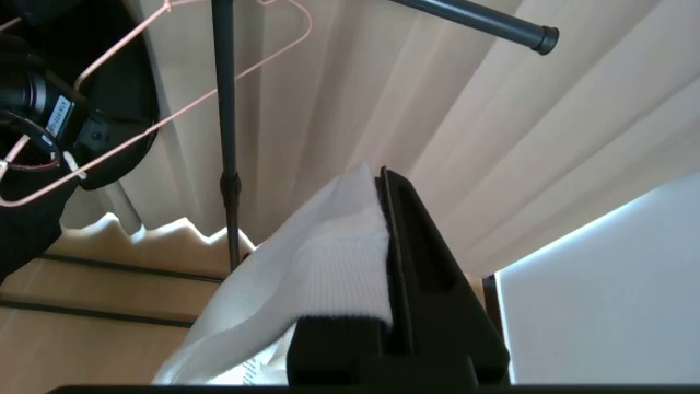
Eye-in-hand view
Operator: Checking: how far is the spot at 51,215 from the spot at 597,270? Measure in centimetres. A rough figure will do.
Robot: ~132 centimetres
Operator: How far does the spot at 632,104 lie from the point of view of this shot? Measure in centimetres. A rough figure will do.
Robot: ~70 centimetres
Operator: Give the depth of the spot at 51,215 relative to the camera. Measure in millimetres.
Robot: ~598 millimetres
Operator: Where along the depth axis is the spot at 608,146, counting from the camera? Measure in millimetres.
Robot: ~801 millimetres
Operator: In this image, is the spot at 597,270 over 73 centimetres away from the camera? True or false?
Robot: True
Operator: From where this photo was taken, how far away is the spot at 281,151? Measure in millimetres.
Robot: ~926 millimetres
